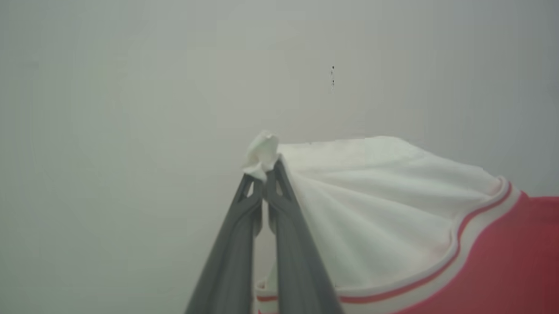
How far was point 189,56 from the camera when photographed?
36.0cm

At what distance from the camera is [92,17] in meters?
0.32

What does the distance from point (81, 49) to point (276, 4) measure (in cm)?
31.5

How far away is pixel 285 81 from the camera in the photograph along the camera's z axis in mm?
404

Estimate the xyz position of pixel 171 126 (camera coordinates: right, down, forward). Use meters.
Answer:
(-0.178, -0.050, 0.372)

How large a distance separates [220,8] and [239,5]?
33 mm

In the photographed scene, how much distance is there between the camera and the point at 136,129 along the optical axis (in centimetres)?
35.4

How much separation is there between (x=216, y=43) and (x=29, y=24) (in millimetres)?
273

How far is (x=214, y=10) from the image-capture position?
0.36 meters

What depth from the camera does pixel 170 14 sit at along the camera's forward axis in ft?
1.14

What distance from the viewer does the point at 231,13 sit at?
365 mm

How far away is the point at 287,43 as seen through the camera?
39.0cm

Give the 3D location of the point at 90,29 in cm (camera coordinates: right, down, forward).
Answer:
(-28.8, -19.4, 32.3)

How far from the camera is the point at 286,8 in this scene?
38.1cm

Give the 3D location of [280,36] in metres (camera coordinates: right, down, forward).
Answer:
(0.002, -0.208, 0.385)
